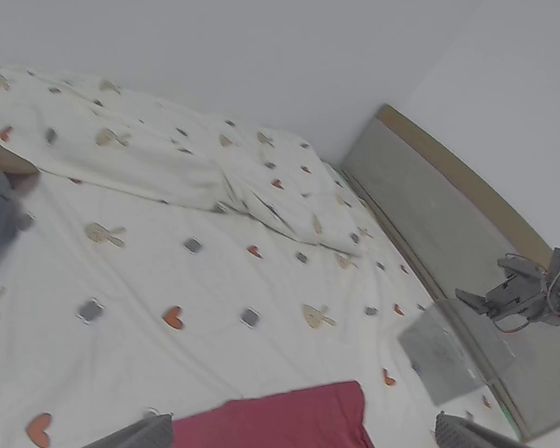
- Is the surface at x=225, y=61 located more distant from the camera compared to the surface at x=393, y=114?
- no
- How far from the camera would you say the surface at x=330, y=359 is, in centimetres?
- 50.4 cm
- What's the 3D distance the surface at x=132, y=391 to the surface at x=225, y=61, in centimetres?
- 107.0 cm
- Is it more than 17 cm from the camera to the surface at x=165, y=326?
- yes
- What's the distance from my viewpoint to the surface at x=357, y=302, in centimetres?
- 68.8 cm
